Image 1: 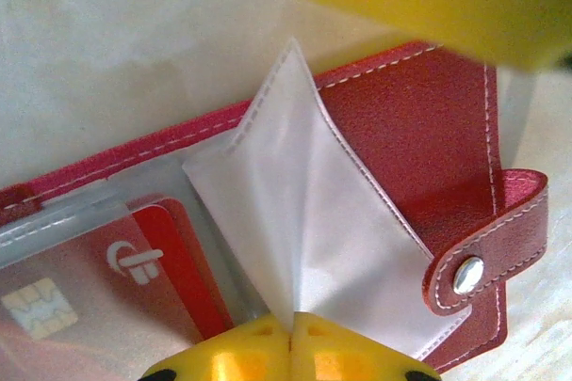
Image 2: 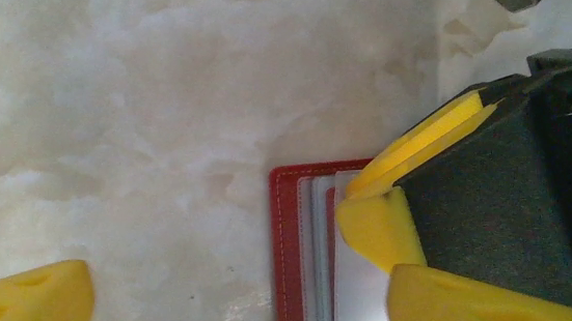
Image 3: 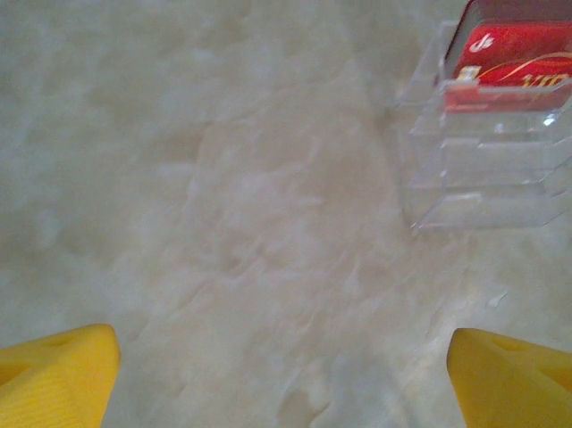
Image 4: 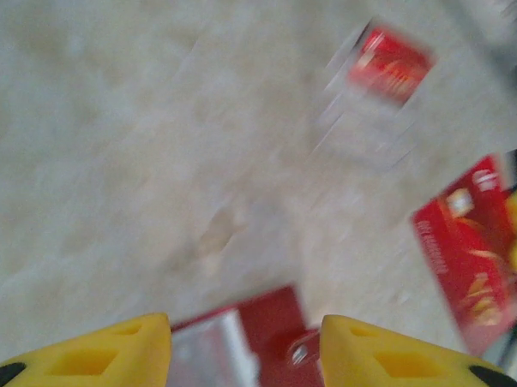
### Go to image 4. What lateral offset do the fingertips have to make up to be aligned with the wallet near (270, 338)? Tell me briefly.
Just about 0.021 m right.

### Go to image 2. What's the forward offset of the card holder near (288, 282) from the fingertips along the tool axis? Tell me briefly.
Something like 0.067 m.

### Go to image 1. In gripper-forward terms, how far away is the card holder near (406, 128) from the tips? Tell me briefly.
Approximately 0.018 m.

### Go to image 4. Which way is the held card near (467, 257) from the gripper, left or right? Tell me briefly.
My answer: right.

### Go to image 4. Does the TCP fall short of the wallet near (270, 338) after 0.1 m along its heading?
yes

